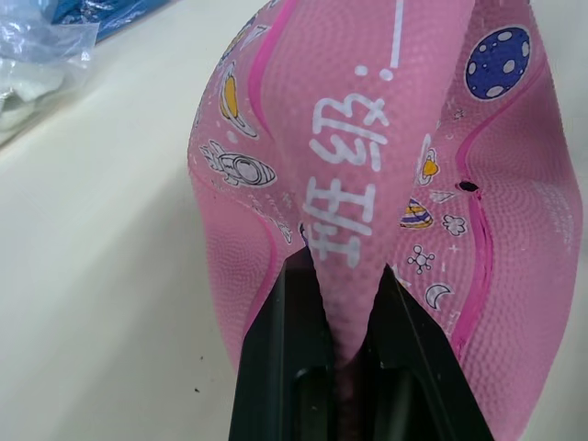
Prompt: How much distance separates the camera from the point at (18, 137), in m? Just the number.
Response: 0.313

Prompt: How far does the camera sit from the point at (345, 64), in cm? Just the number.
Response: 6.2

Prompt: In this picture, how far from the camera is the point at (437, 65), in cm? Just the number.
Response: 6.4

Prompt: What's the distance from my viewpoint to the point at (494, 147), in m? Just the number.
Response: 0.138

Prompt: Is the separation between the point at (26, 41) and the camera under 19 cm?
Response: Nope

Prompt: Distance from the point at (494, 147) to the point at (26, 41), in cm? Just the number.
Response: 40.2

